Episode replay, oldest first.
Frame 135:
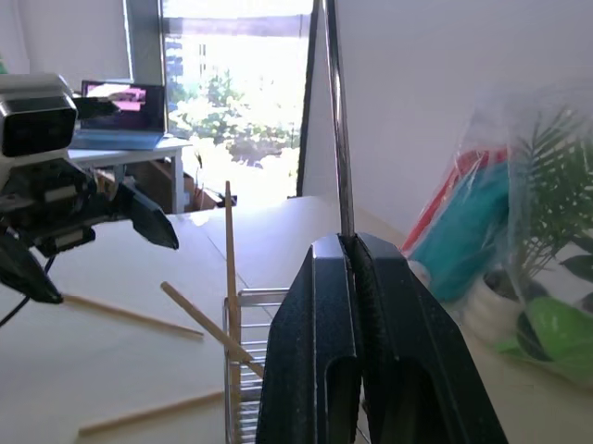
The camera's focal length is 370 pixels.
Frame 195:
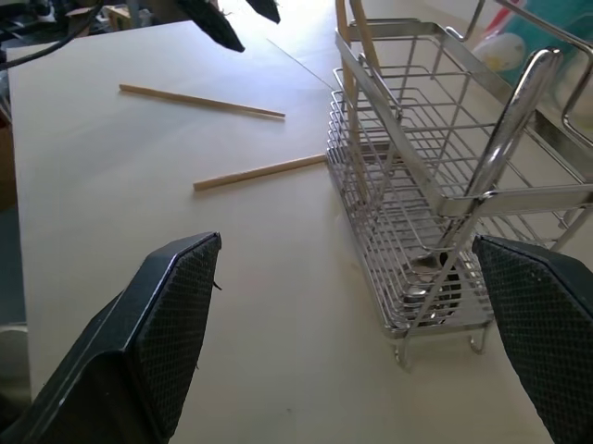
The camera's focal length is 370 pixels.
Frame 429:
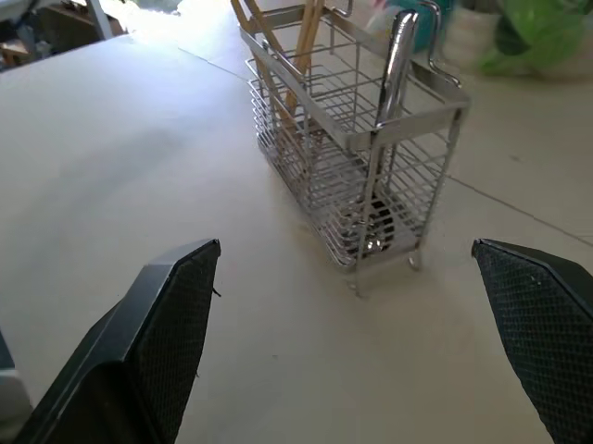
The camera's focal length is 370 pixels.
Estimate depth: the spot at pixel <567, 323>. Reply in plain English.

The depth is 0.065 meters.

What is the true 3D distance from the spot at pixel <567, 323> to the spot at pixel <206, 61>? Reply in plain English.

It comes to 0.642 meters.

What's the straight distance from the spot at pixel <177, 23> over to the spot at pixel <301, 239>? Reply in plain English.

Approximately 0.630 meters.

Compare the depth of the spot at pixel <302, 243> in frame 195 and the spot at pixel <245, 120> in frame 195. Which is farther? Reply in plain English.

That's the spot at pixel <245, 120> in frame 195.

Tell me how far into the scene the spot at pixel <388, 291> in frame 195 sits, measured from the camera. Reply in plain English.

0.242 meters or so.

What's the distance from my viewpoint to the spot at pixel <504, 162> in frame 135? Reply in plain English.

Somewhere near 0.439 meters.

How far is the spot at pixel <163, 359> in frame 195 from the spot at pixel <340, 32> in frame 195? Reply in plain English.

~0.283 meters

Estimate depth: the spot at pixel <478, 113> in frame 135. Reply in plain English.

About 0.537 meters.

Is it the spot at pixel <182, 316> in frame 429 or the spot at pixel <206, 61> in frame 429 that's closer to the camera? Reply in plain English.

The spot at pixel <182, 316> in frame 429, I think.

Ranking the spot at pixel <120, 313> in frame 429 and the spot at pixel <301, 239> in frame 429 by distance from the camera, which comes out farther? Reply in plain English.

My answer is the spot at pixel <301, 239> in frame 429.

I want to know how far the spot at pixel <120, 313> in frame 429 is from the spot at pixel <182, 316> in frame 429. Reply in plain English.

About 0.013 meters apart.

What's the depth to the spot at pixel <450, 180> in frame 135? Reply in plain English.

The depth is 0.527 meters.

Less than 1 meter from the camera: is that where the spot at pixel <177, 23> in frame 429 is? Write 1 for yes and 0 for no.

1

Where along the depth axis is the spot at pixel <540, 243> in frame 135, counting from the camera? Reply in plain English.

About 0.410 meters.

